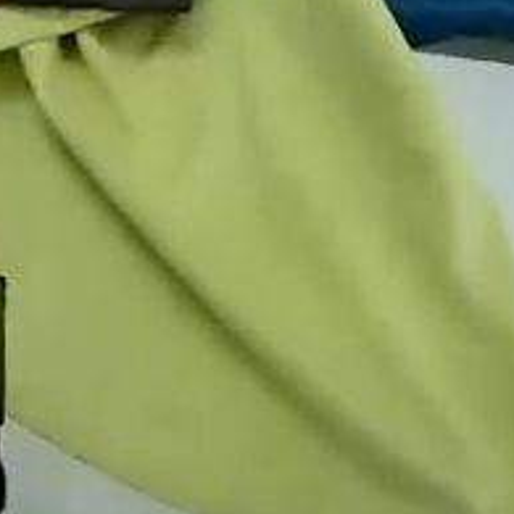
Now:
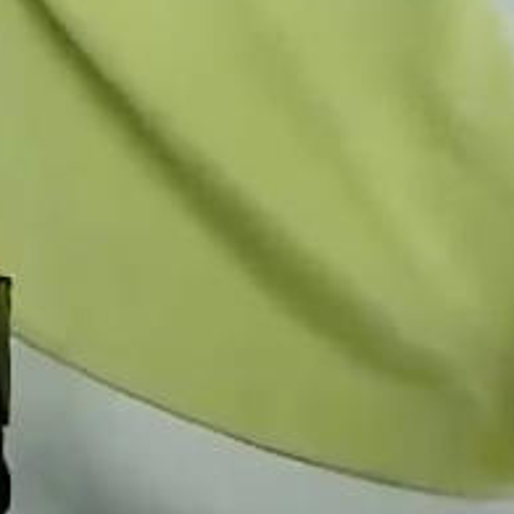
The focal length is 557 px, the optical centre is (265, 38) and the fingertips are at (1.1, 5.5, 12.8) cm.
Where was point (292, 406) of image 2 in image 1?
[294, 501]
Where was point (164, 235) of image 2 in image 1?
[177, 360]
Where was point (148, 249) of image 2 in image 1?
[161, 370]
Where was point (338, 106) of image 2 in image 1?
[330, 253]
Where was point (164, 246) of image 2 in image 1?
[176, 368]
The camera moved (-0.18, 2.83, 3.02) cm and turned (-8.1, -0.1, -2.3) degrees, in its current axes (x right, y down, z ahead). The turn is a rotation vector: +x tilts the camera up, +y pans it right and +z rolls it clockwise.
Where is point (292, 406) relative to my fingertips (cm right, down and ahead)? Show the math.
Match in image 1: (294, 501)
Lens distortion: too large to triangulate
Depth by eye ≈ 10.6 cm
Right of the camera ≈ 0.6 cm
Down from the camera ≈ 8.3 cm
Offset = (right, down, depth) − fingertips = (0.6, 8.3, 10.6) − (1.1, 5.5, 12.8) = (-0.5, 2.8, -2.2) cm
If I closed now, would that point be between the fingertips? no
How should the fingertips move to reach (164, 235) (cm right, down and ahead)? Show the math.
Match in image 1: (177, 360)
Lens distortion: too large to triangulate
Depth by eye ≈ 13.8 cm
Right of the camera ≈ -2.7 cm
Down from the camera ≈ 5.2 cm
Offset = (right, down, depth) − fingertips = (-2.7, 5.2, 13.8) − (1.1, 5.5, 12.8) = (-3.8, -0.3, 1.0) cm
If I closed now, would that point be between the fingertips? maybe
